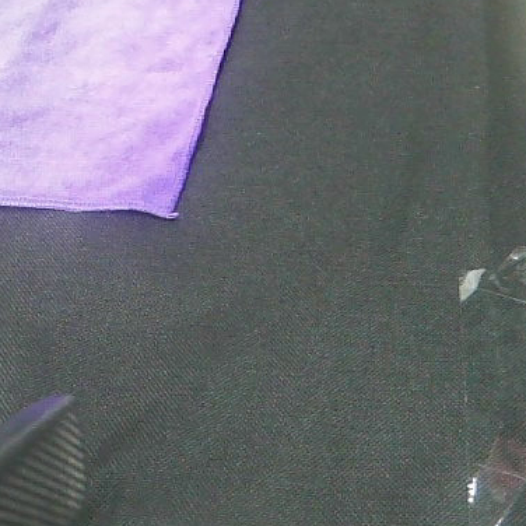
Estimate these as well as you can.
The gripper is lined up with the towel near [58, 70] once it moves 18.3 centimetres left and 3.1 centimetres up.
The forward offset of the towel from the gripper's fingertips along the tool axis is 38.1 centimetres.
